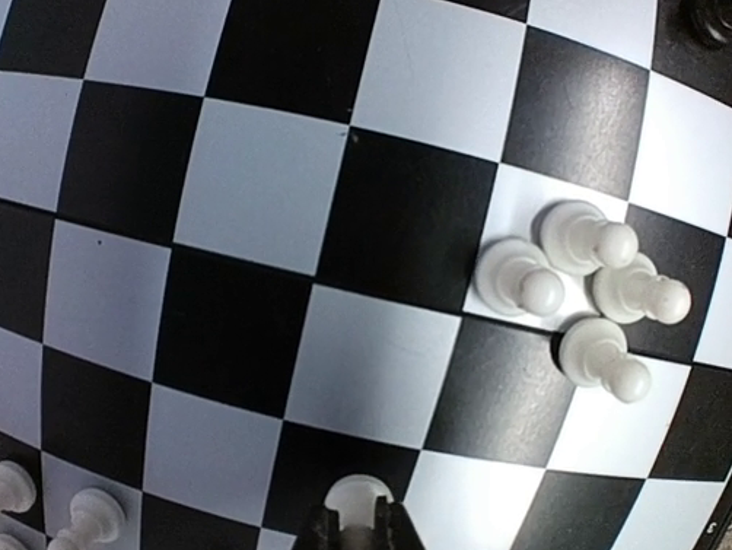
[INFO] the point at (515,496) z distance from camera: 110 millimetres
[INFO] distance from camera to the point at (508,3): 94 millimetres
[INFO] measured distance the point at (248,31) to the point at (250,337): 65 millimetres
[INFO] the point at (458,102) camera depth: 97 millimetres
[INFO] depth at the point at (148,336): 104 millimetres
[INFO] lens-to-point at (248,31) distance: 95 millimetres
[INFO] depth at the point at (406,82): 96 millimetres
